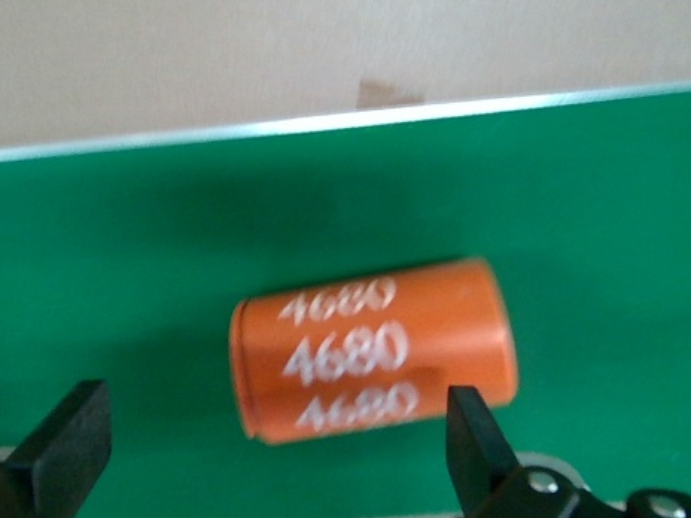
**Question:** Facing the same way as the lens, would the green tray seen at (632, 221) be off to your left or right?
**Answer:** right

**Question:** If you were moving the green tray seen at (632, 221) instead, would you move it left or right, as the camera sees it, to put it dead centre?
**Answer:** left

